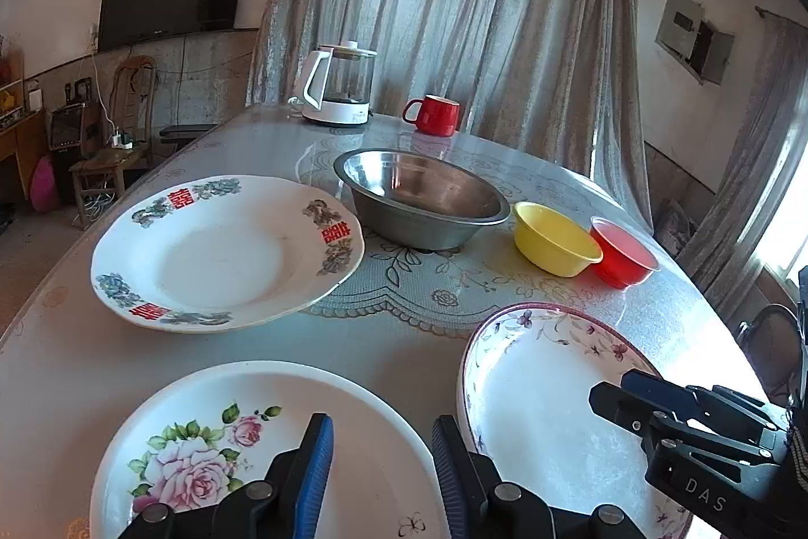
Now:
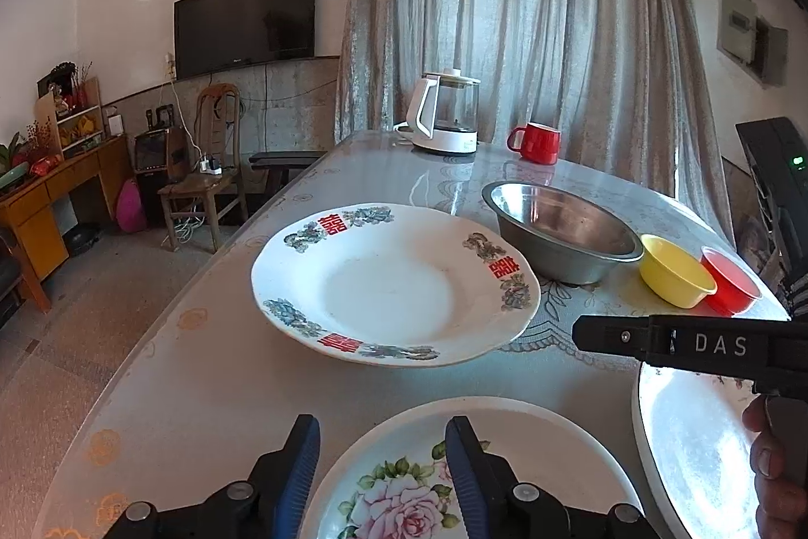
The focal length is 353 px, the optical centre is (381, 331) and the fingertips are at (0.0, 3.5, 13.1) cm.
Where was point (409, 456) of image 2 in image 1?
[199, 419]
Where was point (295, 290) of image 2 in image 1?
[131, 264]
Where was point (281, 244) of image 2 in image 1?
[128, 220]
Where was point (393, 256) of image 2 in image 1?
[235, 226]
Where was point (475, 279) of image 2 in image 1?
[305, 245]
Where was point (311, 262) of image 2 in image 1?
[154, 236]
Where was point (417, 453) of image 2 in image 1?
[207, 417]
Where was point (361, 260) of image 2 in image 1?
[205, 232]
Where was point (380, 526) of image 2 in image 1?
[171, 486]
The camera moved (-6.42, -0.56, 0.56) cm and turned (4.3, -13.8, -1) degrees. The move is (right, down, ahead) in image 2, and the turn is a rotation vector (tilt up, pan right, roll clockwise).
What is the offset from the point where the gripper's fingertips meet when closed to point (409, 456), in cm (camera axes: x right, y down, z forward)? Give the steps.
Match in image 1: (199, 419)
Lens distortion: too large to triangulate
Estimated depth ≈ 15.9 cm
Right of the camera ≈ 1.3 cm
Down from the camera ≈ 5.9 cm
From the fingertips = (right, down, depth) - fingertips = (1.3, 5.9, 15.9) - (0.0, 3.5, 13.1) = (1.3, 2.4, 2.8) cm
Between the fingers? no
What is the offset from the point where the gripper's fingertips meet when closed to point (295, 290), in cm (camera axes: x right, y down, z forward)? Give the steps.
Match in image 1: (131, 264)
Lens distortion: too large to triangulate
Estimated depth ≈ 23.3 cm
Right of the camera ≈ -5.8 cm
Down from the camera ≈ -2.8 cm
From the fingertips = (right, down, depth) - fingertips = (-5.8, -2.8, 23.3) - (0.0, 3.5, 13.1) = (-5.8, -6.3, 10.2) cm
Between the fingers? no
